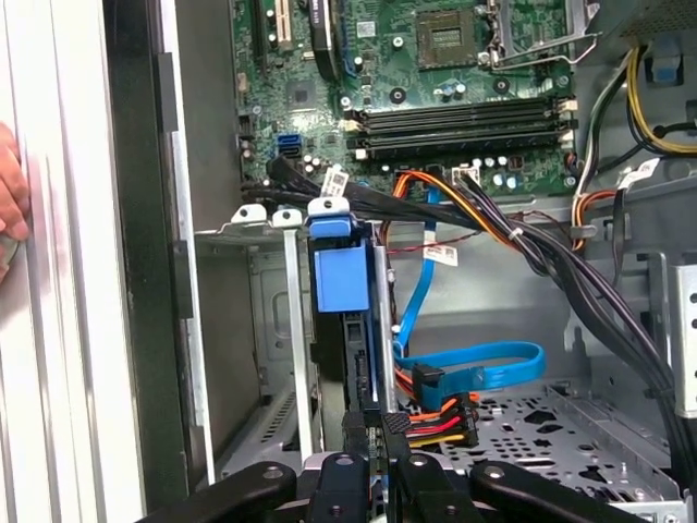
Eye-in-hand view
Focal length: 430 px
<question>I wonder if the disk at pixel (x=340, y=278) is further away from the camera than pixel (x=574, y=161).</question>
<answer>No</answer>
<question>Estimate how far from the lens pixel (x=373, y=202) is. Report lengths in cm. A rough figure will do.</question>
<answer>25 cm</answer>
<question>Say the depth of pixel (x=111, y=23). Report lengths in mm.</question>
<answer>169 mm</answer>
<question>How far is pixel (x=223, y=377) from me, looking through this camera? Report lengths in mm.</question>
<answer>252 mm</answer>
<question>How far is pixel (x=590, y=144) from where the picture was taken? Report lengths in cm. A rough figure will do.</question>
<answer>31 cm</answer>
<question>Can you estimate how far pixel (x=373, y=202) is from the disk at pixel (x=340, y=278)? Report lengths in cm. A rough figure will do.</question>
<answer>9 cm</answer>
